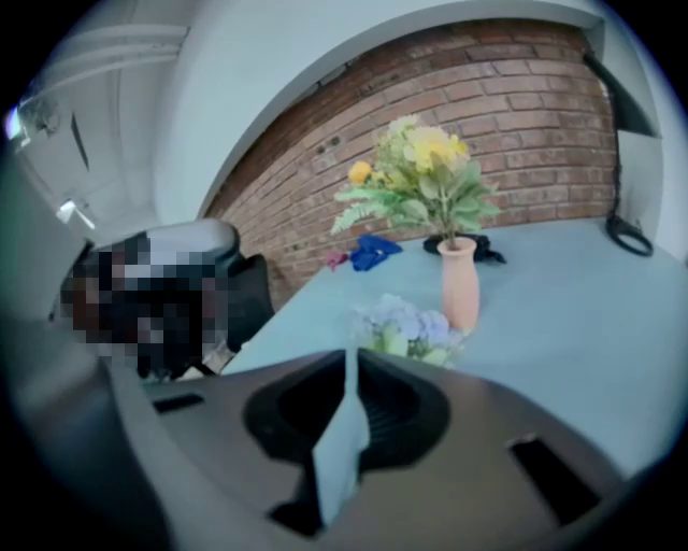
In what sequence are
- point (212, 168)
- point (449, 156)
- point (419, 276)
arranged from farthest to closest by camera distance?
point (212, 168) > point (419, 276) > point (449, 156)

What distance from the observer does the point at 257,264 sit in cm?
96.2

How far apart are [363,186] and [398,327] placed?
195mm

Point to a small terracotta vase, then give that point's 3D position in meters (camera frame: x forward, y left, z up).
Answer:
[458,282], at (0.182, -0.142, -0.016)

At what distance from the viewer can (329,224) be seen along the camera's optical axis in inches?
27.85

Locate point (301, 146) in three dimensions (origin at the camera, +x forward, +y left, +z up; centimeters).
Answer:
(56.0, 19.1, 50.8)

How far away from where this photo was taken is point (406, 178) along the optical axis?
7.07 inches

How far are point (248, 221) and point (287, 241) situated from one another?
1.208ft

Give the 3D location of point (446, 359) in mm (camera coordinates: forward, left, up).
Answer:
(170, -126, -115)

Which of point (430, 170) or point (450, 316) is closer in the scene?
point (430, 170)

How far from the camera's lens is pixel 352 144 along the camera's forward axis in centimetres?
48.5

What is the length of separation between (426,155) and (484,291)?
26.1 centimetres

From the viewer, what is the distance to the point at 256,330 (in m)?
0.888

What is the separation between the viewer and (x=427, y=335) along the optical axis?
0.171 meters

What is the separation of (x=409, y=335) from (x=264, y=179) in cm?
93.0

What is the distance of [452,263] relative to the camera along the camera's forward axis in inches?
7.05

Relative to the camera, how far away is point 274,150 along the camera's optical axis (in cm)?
61.3

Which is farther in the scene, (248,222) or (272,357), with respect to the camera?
(248,222)
